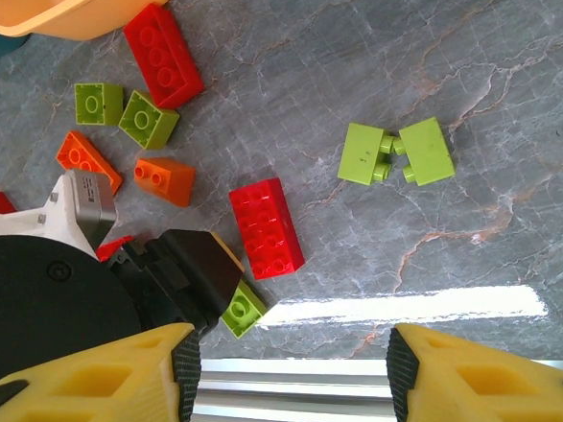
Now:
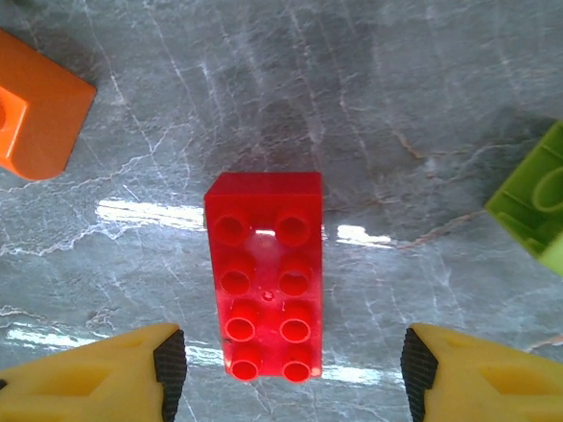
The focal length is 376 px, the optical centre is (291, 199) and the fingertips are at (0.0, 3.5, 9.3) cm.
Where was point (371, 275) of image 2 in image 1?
[315, 221]
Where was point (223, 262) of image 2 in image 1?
[239, 217]
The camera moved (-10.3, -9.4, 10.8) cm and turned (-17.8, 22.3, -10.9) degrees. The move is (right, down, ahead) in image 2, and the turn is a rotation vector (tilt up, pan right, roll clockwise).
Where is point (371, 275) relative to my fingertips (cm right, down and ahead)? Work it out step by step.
In image 1: (315, 221)
Lens distortion: small
With the camera's turn undone = (315, 221) rotated by (17.8, -22.3, 10.9) degrees = (169, 89)
Disparity in x = 169 - 371 = -202 px
Pixels from centre = 169 - 291 = -122 px
Depth = (focal length * move right - pixels from centre * move ahead) / disparity = (376 * (-10.3) - (-122) * 10.8) / (-202) = (-3872.8 - (-1317.6)) / (-202) = -2555.2 / (-202) = 12.6 cm
Right of the camera = (x - centre x) * depth / focal length = (371 - 291) * 12.6 / 376 = 2.7 cm
Down from the camera = (y - centre y) * depth / focal length = (275 - 199) * 12.6 / 376 = 2.5 cm
Offset = (right, down, depth) - fingertips = (2.7, 2.5, 12.6) - (0.0, 3.5, 9.3) = (2.7, -1.0, 3.3) cm
Is that point where the fingertips would close? no
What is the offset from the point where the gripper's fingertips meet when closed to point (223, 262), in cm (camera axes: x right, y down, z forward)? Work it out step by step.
In image 1: (239, 217)
Lens distortion: small
With the camera's turn undone = (239, 217) rotated by (17.8, -22.3, 10.9) degrees = (75, 62)
Disparity in y = 62 - 262 = -200 px
Pixels from centre = 62 - 199 = -137 px
Depth = (focal length * move down - pixels from centre * move ahead) / disparity = (376 * (-9.4) - (-137) * 10.8) / (-200) = (-3534.4 - (-1479.6)) / (-200) = -2054.8 / (-200) = 10.3 cm
Right of the camera = (x - centre x) * depth / focal length = (223 - 291) * 10.3 / 376 = -1.9 cm
Down from the camera = (y - centre y) * depth / focal length = (262 - 199) * 10.3 / 376 = 1.7 cm
Offset = (right, down, depth) - fingertips = (-1.9, 1.7, 10.3) - (0.0, 3.5, 9.3) = (-1.9, -1.8, 1.0) cm
Is that point where the fingertips would close? no
